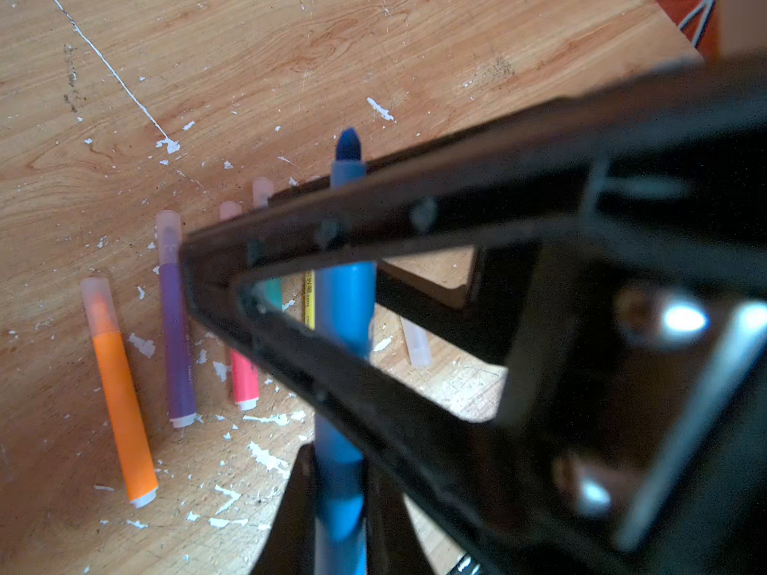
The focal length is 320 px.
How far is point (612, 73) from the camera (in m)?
0.338
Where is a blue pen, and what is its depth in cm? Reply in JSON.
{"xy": [339, 320], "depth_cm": 7.5}
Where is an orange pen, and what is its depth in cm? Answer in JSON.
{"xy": [131, 440], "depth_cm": 19.5}
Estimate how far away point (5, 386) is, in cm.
20.0
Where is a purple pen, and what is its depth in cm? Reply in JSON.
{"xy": [182, 402], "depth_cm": 20.2}
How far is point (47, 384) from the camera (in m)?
0.203
